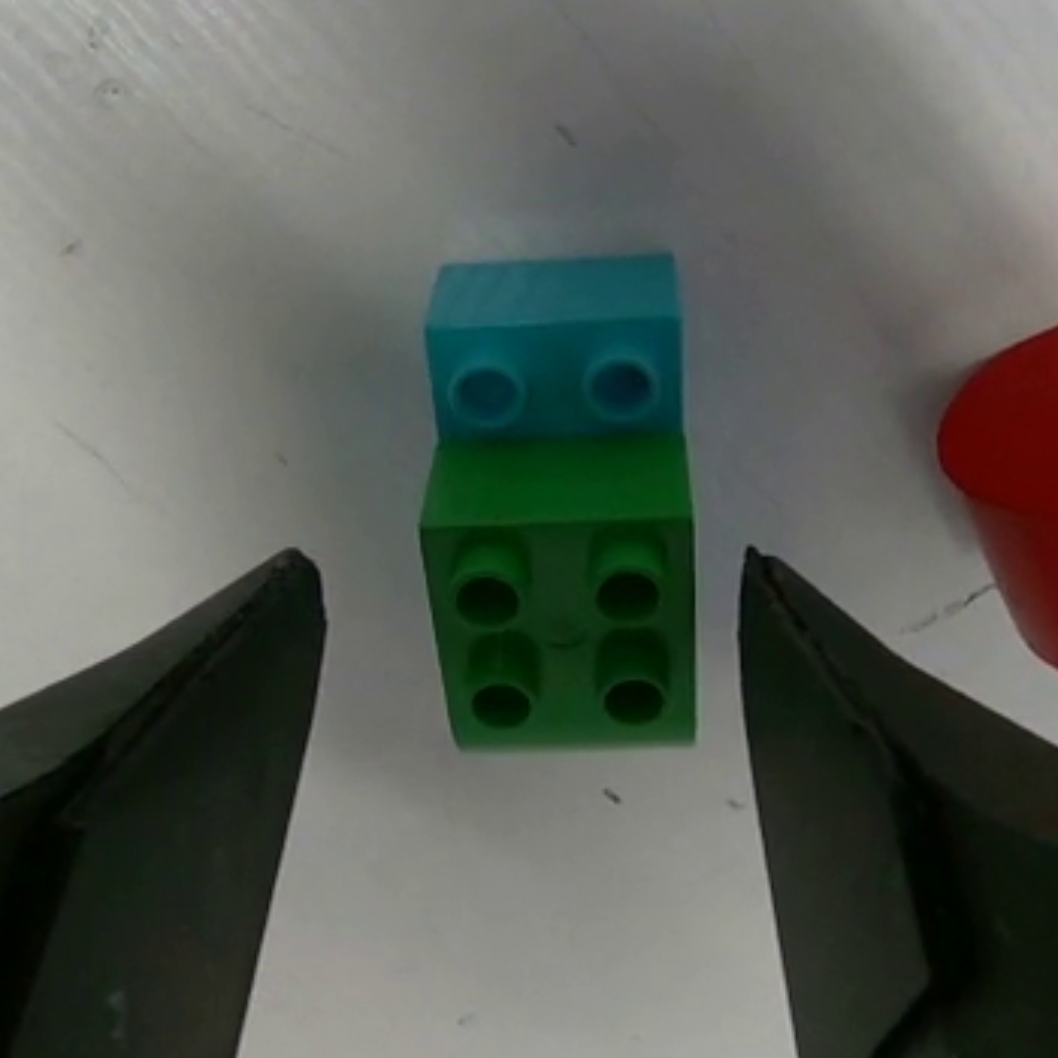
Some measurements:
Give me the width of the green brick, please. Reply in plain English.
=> 3.1 cm or so.
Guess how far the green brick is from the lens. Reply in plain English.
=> Its depth is about 13.4 cm.
